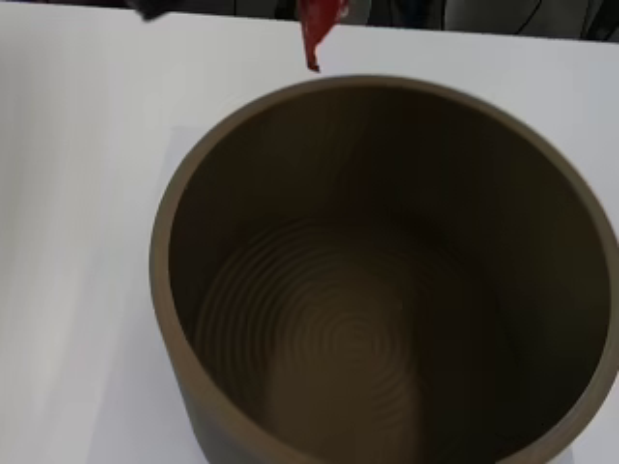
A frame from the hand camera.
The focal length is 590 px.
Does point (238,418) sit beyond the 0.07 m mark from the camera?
yes
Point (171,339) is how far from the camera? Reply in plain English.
It's about 0.178 m away.
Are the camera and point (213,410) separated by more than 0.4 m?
no
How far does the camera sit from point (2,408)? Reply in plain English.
Looks like 0.270 m.
